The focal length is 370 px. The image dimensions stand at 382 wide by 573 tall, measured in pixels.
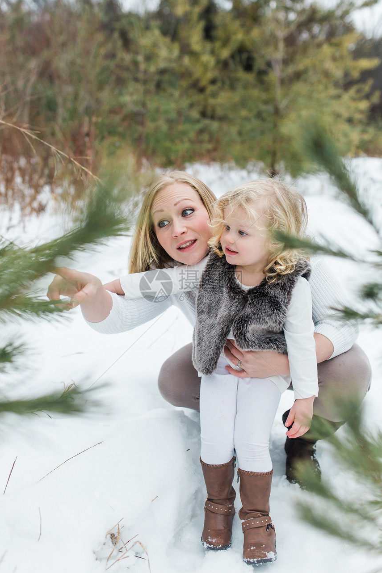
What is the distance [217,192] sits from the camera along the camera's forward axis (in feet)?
4.90

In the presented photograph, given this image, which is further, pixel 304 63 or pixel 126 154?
pixel 304 63

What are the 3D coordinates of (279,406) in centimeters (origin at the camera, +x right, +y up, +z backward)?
(34, -46, -144)

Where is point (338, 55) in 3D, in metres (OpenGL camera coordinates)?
(1.89, 2.96, -4.78)

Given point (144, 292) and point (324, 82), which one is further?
point (324, 82)

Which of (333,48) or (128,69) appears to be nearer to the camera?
(333,48)

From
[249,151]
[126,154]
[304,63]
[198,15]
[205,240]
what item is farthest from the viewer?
[198,15]

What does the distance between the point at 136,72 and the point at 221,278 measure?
18.8 ft

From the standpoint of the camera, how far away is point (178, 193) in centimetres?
103

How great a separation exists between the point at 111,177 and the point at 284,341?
737mm

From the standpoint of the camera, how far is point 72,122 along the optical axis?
3.96m

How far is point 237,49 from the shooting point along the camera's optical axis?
641cm

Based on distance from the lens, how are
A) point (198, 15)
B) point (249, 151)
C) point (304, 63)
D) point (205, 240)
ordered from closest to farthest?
1. point (205, 240)
2. point (249, 151)
3. point (304, 63)
4. point (198, 15)

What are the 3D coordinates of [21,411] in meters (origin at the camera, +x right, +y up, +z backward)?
(-0.19, -0.14, -0.43)

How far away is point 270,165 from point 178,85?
5239mm

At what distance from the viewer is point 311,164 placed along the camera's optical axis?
42cm

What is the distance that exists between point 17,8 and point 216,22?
118 inches

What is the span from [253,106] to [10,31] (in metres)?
3.37

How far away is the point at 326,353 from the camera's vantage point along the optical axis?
3.52ft

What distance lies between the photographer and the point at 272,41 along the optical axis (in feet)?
15.5

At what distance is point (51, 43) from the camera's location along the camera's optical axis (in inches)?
185

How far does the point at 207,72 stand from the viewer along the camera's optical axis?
235 inches

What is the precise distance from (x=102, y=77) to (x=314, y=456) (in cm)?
498
